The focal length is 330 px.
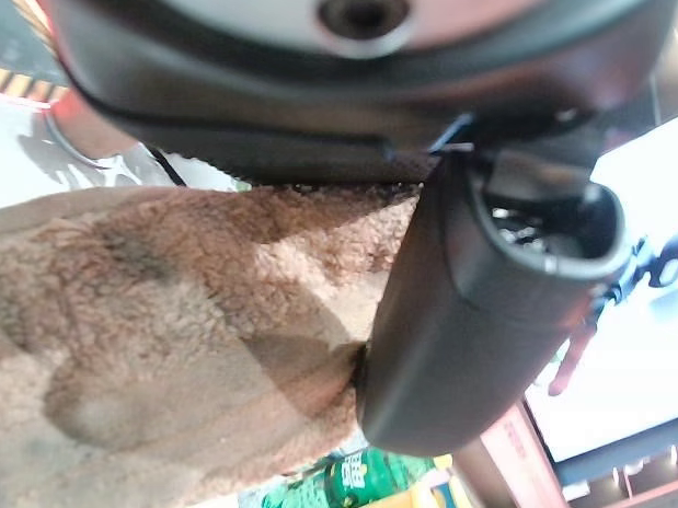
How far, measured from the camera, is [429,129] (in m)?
0.066

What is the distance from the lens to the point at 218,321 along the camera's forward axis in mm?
85

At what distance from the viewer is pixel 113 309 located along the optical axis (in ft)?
0.263

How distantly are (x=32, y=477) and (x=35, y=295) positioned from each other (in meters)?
0.041

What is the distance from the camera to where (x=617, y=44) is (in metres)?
0.048

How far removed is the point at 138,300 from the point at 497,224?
8.2 cm

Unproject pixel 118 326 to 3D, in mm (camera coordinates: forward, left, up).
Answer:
(81, 52, -18)

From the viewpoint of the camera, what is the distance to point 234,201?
82 mm

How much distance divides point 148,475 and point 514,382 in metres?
0.094

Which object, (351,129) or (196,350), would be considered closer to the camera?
(351,129)

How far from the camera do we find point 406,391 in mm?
77

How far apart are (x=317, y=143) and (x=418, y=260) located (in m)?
0.032

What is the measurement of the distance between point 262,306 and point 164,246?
2.7 centimetres

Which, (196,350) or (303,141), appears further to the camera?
(196,350)

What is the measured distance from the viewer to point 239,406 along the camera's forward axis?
0.089 meters

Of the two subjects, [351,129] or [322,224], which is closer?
[351,129]

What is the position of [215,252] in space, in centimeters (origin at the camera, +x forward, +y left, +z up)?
(8.3, 3.0, 0.0)

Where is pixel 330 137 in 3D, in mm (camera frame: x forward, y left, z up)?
(62, 2, 22)

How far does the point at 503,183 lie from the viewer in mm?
62

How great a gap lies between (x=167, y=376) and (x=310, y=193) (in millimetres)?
59

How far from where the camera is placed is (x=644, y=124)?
6.3 centimetres
